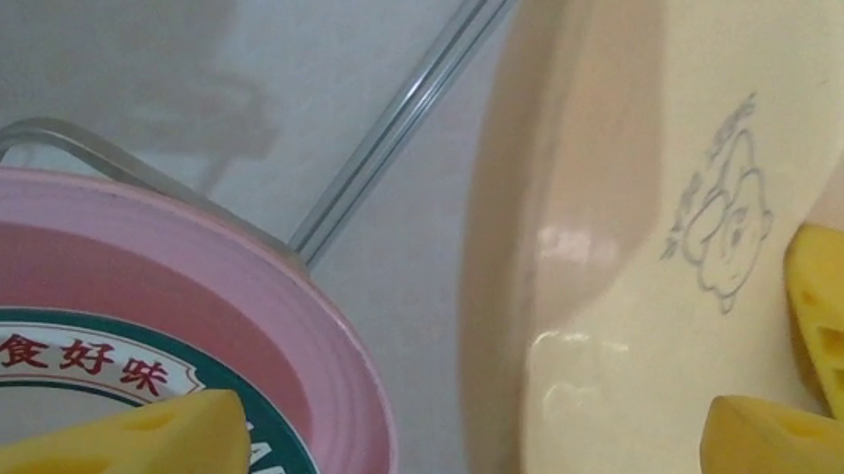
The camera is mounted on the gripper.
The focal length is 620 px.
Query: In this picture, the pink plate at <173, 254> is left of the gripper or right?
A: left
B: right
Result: A
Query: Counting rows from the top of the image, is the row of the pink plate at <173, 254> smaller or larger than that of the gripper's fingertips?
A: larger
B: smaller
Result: B
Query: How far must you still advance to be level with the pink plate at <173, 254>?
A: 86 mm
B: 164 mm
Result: A
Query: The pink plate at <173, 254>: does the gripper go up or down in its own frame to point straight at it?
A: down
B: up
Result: A
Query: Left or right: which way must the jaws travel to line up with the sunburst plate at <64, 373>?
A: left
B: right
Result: A
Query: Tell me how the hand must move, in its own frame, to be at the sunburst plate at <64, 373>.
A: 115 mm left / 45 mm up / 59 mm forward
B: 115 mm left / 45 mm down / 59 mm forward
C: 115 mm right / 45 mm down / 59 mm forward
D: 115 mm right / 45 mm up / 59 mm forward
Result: B
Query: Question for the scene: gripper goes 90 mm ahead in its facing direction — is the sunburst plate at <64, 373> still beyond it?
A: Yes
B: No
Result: B
